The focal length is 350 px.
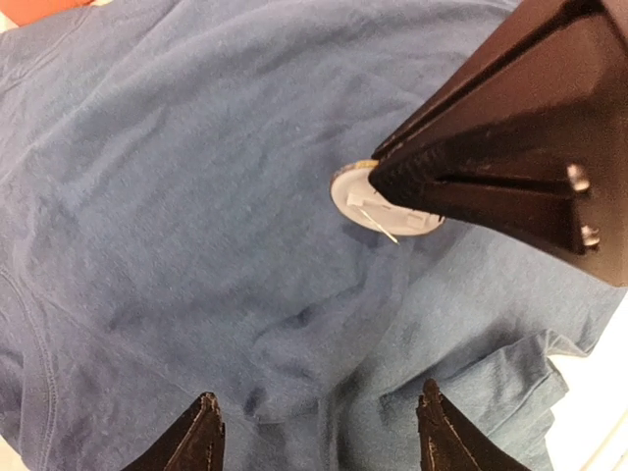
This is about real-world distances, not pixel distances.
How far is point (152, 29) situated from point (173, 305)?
18.4cm

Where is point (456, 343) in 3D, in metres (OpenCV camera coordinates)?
(0.065, 0.050, 0.146)

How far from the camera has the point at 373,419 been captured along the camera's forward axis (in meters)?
0.136

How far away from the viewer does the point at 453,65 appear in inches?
7.51

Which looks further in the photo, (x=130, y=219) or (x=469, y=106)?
(x=130, y=219)

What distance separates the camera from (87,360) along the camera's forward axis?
0.140 metres

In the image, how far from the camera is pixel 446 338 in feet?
0.481

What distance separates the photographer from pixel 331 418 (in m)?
0.135

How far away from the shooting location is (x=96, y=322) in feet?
0.476

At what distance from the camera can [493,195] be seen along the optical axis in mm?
84

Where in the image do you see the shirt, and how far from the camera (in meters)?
(178, 196), 0.163 meters

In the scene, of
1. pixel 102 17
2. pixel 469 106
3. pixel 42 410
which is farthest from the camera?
pixel 102 17

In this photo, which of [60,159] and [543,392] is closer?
[543,392]

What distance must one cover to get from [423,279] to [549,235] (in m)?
0.084

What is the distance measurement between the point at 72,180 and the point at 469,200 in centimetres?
19.8

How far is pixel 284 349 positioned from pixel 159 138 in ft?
0.418

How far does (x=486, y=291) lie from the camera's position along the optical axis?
0.153 m

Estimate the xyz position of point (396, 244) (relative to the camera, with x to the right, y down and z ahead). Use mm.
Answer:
(38, 4, 158)

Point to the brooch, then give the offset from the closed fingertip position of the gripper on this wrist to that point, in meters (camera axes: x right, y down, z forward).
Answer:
(362,203), offset (0.015, -0.062, 0.027)
